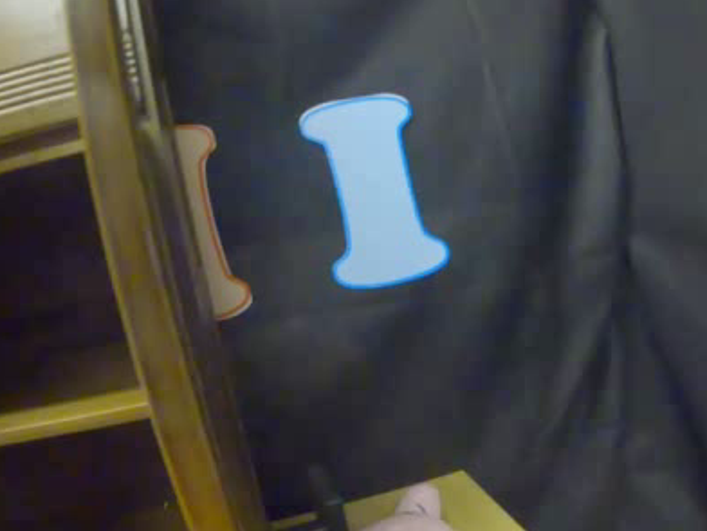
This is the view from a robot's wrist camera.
**Question:** What's the z-distance of the spot at (677, 448) from the camera in inches? A rough figure will do. Format: JSON
**Answer:** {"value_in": 36}

**Question:** How far are the spot at (523, 275) and the spot at (128, 445) from each other in inches? A rough figure will do. Format: JSON
**Answer:** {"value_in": 25}

**Question:** From the camera, how far is the spot at (128, 445) in inches? A rough figure will do. Format: JSON
**Answer:** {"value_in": 27}

**Question:** The spot at (677, 448) to the spot at (513, 316), how far in inches? A rough figure will do. Format: JSON
**Answer:** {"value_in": 18}

**Question:** I want to know how far the spot at (651, 441) is from the camera. In inches, please. A rough figure will do. Format: JSON
**Answer:** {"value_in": 38}

**Question:** Checking: how far is the spot at (599, 439) from the spot at (651, 441) in inches? A rough figure will do. Format: JSON
**Answer:** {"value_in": 4}

**Question:** does the camera sit more than 80 inches from the spot at (523, 275)
Format: JSON
**Answer:** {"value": false}

